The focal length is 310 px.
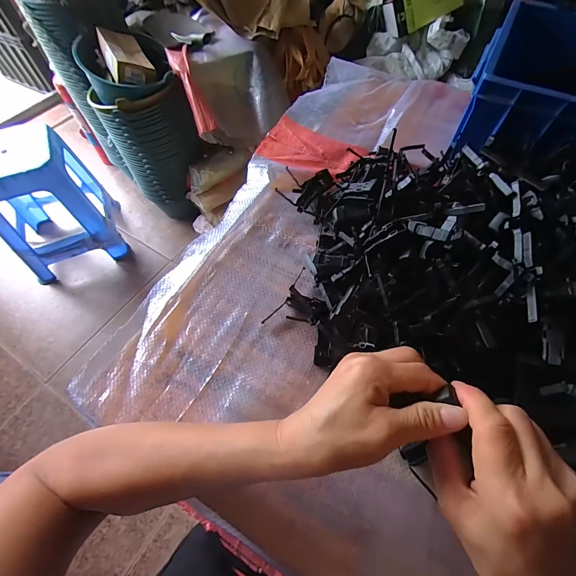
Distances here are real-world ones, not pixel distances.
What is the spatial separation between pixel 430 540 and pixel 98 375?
13.44 inches

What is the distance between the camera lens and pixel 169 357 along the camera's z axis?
328mm

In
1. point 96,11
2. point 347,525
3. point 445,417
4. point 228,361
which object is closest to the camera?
point 445,417

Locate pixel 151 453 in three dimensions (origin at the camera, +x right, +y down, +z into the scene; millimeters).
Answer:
(-96, 117, 218)

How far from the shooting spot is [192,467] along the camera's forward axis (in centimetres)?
21.0

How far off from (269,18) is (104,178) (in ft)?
5.09

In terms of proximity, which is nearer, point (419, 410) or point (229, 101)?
point (419, 410)

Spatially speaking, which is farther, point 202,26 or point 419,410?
point 202,26

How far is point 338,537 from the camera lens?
0.27m

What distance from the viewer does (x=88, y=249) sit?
122.8cm

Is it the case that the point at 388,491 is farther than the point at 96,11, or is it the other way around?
the point at 96,11

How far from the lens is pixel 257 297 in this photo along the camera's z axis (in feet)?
1.21

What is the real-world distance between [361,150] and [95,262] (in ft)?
4.01

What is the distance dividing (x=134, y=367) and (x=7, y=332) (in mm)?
1137

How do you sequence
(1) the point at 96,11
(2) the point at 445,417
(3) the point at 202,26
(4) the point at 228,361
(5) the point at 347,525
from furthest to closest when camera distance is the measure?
(3) the point at 202,26, (1) the point at 96,11, (4) the point at 228,361, (5) the point at 347,525, (2) the point at 445,417

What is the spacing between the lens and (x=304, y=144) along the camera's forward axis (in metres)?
0.49

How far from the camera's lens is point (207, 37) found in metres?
1.02

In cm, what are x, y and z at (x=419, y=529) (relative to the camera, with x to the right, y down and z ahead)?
(11.1, 20.3, 26.0)

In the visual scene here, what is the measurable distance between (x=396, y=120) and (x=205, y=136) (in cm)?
74.6

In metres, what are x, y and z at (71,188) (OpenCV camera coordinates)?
(-0.788, -0.360, 1.122)

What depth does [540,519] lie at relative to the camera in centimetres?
15.3

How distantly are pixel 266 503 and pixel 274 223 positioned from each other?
315 mm

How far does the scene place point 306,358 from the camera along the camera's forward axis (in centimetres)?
33.2
